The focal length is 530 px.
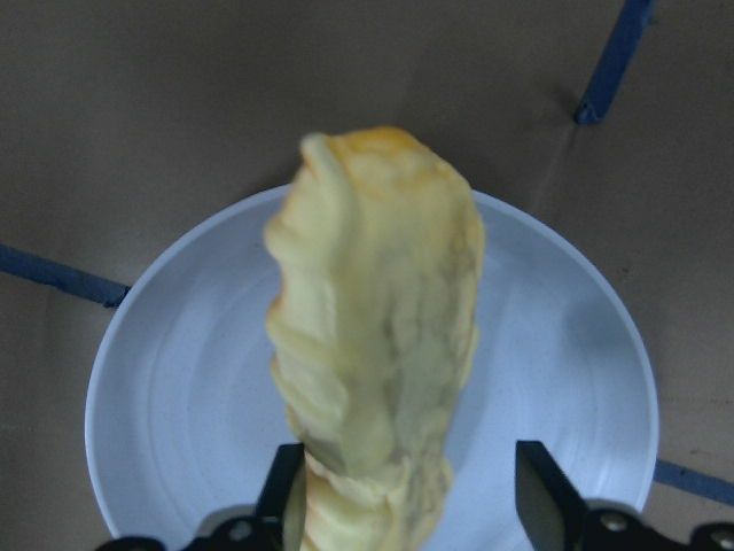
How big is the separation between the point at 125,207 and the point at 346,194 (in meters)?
0.10

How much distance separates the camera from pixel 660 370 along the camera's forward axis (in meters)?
0.21

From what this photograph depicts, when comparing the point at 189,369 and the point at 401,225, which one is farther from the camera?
the point at 189,369

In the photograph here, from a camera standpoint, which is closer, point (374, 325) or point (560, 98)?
point (374, 325)

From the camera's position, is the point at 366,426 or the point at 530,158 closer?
the point at 366,426

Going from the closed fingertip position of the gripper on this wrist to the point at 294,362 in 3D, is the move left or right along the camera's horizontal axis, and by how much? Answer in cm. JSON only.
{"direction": "left", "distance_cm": 3.1}

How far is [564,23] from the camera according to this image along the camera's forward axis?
175 mm

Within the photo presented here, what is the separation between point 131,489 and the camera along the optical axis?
7.75 inches

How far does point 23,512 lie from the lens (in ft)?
0.73

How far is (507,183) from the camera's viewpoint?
188mm

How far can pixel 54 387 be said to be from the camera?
0.687 feet

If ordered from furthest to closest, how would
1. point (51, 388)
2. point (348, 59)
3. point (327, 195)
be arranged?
point (51, 388) → point (348, 59) → point (327, 195)

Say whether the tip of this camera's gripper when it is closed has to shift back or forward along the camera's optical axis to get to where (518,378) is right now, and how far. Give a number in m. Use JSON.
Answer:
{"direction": "forward", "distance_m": 0.042}

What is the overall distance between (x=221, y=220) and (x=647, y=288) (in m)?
0.15

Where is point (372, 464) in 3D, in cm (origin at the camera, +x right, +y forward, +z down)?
(0.1, 14.7, 5.2)

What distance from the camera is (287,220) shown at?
0.13 metres

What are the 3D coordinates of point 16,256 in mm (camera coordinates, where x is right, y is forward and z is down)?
(-130, 196, -7)

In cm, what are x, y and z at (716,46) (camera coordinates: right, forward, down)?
(11.6, 17.6, -7.6)

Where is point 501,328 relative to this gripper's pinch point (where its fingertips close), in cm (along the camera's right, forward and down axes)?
(3.7, 3.6, -3.8)

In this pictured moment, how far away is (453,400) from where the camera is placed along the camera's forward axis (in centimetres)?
16.2

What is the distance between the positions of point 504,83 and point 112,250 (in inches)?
5.94

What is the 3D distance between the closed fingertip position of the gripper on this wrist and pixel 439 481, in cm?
2.0

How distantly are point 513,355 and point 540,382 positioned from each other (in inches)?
0.60

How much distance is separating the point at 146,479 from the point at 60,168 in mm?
118

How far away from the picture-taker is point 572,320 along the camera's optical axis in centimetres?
18.6

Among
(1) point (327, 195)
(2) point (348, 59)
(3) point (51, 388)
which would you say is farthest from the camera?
(3) point (51, 388)

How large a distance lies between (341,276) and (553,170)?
0.10m
